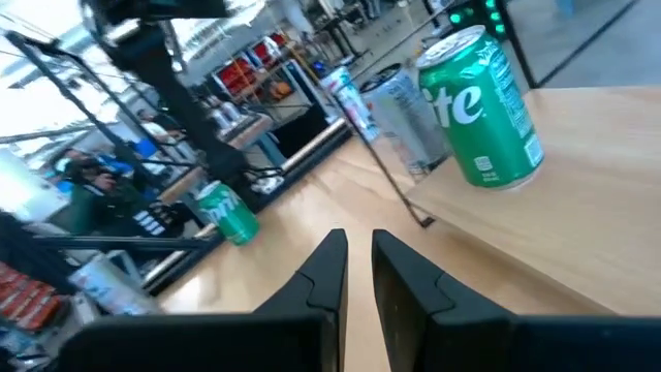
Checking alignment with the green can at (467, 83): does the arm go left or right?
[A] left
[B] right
[B] right

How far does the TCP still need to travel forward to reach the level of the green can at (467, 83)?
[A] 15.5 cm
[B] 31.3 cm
[A] 15.5 cm

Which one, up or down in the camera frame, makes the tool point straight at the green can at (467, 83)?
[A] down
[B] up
[B] up

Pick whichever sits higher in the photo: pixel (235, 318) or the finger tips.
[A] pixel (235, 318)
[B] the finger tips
[B] the finger tips

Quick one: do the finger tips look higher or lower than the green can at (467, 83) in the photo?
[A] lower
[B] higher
[A] lower

